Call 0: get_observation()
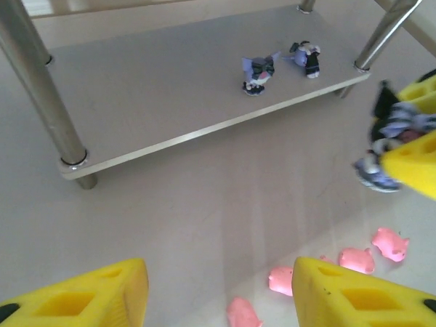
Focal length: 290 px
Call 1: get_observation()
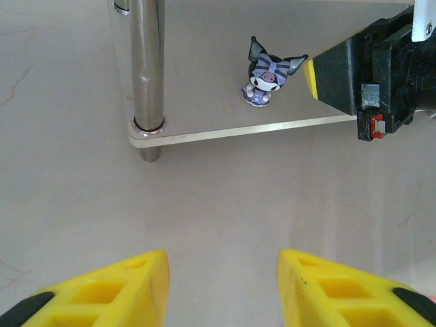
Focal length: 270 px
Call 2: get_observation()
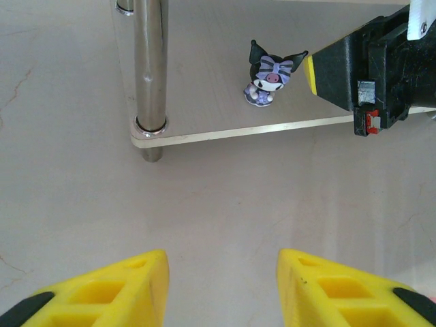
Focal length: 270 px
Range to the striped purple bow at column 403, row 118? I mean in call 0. 15.7 cm
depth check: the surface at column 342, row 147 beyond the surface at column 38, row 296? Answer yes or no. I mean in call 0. Yes
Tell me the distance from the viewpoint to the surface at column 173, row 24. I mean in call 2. 30.9 cm
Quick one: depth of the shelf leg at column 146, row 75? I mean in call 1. 17.9 cm
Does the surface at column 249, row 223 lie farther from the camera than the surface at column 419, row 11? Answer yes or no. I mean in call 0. No
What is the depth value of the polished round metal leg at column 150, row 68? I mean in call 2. 17.5 cm
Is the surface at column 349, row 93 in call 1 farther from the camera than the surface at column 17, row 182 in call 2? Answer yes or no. No
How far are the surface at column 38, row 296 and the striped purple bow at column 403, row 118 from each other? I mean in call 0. 17.9 cm
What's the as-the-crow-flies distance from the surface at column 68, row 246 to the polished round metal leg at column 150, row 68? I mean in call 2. 18.4 cm
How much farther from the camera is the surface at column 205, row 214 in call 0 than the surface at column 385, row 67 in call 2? 21.7 cm
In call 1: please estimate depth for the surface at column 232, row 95 28.1 cm
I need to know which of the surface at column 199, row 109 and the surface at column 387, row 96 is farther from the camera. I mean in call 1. The surface at column 199, row 109
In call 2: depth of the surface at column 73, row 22 36.4 cm
